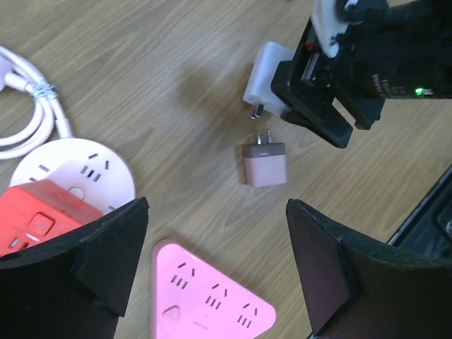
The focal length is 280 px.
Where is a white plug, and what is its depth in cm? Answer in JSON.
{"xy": [268, 71], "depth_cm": 26.2}
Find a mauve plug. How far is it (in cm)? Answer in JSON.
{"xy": [267, 168], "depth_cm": 29.0}
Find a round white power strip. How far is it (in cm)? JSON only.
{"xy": [78, 169], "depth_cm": 23.9}
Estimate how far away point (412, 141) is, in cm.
37.6
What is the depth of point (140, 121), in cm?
27.9
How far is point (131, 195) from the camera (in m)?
0.252
